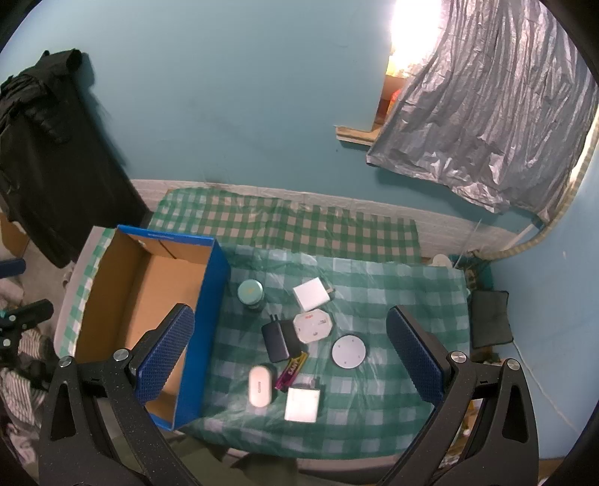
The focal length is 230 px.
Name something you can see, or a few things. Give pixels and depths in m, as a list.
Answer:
- small teal-lidded jar (251, 295): 0.353 m
- white oval case (259, 386): 0.310 m
- dark charger (276, 340): 0.333 m
- green checked cloth (393, 299): 0.405 m
- purple lighter (292, 370): 0.338 m
- white square adapter (302, 405): 0.293 m

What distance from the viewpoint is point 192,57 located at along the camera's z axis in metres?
0.452

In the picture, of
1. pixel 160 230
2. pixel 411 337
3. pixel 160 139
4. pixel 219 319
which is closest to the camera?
pixel 411 337

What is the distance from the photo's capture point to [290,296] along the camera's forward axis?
41.4 cm

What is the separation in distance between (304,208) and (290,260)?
1.619 feet

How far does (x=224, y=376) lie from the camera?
33.7 centimetres

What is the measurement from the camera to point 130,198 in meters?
1.011

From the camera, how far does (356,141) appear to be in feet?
2.041

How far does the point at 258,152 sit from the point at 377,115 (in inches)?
16.55

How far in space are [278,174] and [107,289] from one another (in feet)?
2.261

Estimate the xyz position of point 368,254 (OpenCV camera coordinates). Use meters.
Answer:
(0.297, 0.047, 0.837)

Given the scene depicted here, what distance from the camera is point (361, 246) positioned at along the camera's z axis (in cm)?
85.3

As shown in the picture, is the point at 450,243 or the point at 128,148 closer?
the point at 128,148

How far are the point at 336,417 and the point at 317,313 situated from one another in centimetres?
19.4

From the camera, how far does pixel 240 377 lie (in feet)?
1.109

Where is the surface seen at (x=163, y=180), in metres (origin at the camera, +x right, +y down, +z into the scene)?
(-0.612, -0.294, 0.965)

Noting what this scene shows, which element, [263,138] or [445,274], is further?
[263,138]

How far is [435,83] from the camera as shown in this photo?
1.256 feet
